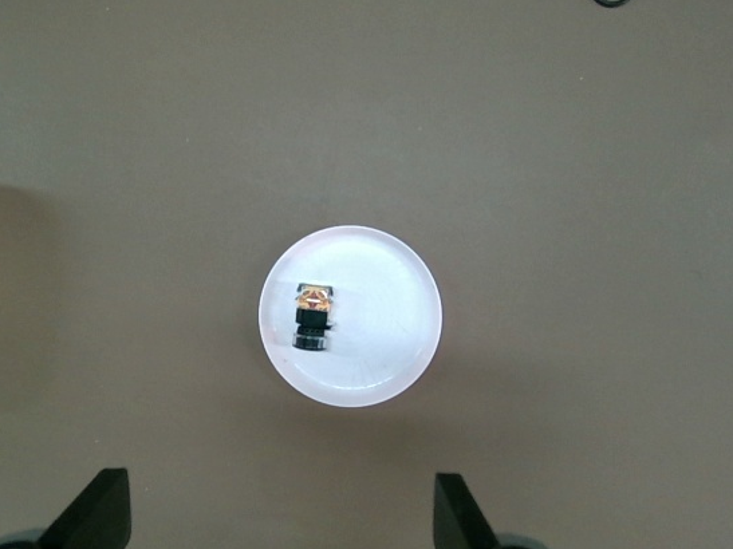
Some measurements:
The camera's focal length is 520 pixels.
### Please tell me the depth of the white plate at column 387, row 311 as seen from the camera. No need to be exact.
21 inches.

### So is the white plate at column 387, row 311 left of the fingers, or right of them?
Right.

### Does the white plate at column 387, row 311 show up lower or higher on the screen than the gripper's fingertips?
Higher.

